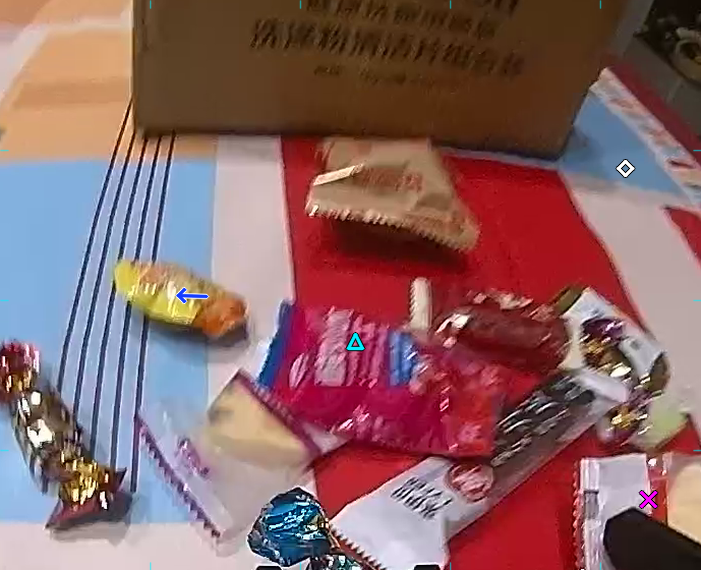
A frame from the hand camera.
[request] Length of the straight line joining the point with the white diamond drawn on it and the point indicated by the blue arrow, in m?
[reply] 0.31 m
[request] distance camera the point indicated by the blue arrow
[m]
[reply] 0.19 m
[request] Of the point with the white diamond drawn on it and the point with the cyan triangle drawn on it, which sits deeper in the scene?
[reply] the point with the white diamond drawn on it
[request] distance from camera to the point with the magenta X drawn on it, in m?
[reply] 0.15 m
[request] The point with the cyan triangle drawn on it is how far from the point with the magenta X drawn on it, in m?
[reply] 0.09 m
